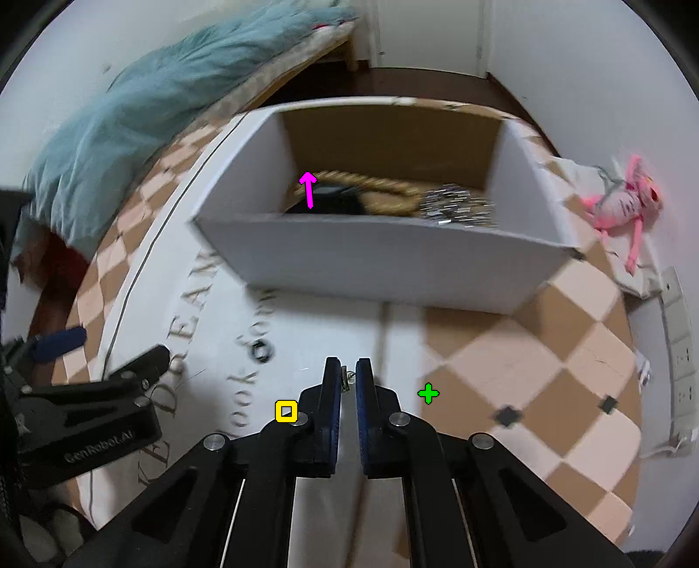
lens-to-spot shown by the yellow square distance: 5.3 in
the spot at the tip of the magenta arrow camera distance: 8.5 in
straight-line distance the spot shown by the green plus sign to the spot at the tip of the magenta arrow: 7.6 in
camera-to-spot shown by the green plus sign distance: 5.1 in
